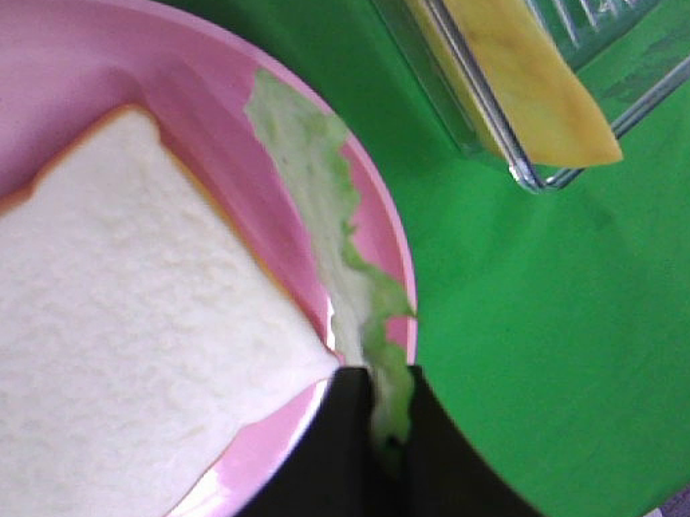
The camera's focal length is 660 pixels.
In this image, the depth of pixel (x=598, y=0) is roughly 25.6cm.
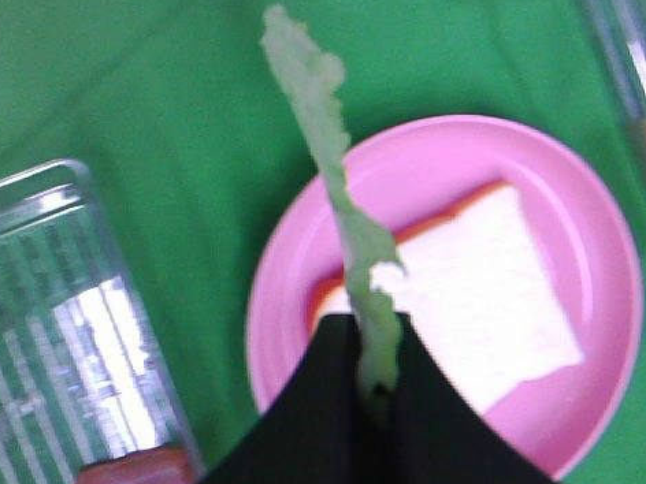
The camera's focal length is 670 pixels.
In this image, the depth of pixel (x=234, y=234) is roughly 35.1cm.
